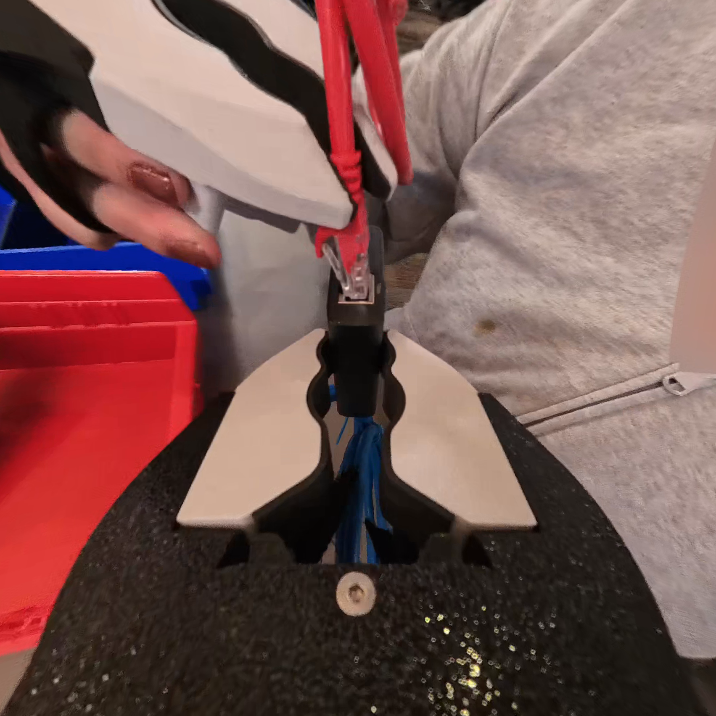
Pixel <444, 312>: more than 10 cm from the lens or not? Yes
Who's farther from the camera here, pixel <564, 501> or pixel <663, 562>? Pixel <663, 562>
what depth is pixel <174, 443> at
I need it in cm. 7.7 cm
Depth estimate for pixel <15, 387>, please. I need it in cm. 28.3 cm
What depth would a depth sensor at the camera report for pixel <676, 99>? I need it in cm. 16.3 cm
